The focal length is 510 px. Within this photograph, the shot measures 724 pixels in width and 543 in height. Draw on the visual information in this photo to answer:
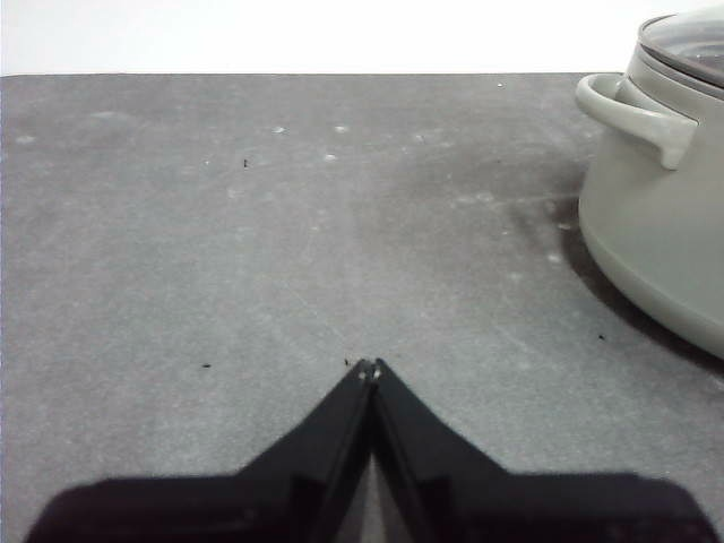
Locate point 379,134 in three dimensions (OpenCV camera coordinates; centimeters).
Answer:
(0.9, -14.3, 53.3)

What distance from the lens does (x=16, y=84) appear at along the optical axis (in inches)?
24.42

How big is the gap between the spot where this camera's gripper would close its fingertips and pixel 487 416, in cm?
13.5

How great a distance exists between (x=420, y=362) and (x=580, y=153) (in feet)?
1.10

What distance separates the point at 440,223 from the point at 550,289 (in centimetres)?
9.9

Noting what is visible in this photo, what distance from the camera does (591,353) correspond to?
0.28 m

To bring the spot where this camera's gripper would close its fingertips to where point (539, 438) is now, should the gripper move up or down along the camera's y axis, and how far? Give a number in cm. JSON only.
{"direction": "down", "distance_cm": 5.0}

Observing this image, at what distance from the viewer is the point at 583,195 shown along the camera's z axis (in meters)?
0.35

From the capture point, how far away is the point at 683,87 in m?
0.24

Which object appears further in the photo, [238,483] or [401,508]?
[401,508]

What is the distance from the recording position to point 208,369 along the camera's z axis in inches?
10.41

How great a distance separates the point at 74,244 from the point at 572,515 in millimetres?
371

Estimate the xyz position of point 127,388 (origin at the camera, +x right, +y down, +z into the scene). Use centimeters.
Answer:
(-11.9, 5.7, 25.2)

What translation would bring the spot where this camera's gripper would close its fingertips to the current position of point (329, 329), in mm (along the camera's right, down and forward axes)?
(-23, 6, 159)

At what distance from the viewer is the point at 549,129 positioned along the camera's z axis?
1.822 feet

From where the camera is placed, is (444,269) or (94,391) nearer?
(94,391)

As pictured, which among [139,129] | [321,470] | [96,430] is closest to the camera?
[321,470]

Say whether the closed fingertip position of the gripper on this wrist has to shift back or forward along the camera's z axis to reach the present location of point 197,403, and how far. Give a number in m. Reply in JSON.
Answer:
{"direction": "forward", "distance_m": 0.114}

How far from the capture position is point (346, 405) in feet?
0.34

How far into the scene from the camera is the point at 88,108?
0.56 m

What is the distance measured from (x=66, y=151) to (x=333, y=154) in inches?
9.50

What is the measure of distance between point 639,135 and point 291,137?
1.146ft

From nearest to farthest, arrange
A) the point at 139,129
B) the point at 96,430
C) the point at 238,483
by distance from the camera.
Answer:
the point at 238,483 → the point at 96,430 → the point at 139,129

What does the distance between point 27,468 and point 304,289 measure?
0.536ft

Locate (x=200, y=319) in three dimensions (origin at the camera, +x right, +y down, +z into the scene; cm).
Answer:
(-9.7, 2.7, 29.4)

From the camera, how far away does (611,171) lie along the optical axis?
0.972 feet

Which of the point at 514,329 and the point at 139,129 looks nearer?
the point at 514,329
